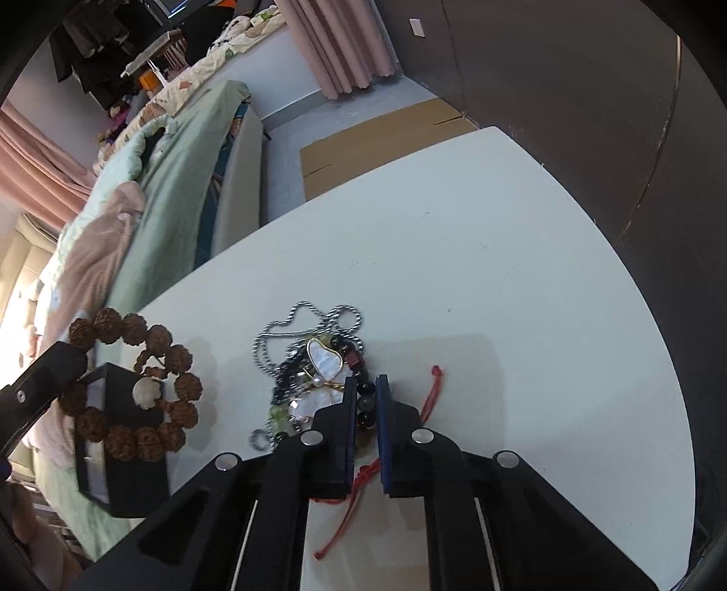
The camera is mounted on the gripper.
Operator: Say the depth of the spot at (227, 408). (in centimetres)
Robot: 15.8 centimetres
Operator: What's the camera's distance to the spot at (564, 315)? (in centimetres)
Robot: 10.9 centimetres
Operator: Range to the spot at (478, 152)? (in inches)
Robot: 6.5 inches
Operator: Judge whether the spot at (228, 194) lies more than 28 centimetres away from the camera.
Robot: yes
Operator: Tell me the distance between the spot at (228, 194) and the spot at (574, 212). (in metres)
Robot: 0.765 metres
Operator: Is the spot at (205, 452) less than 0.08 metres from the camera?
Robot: no
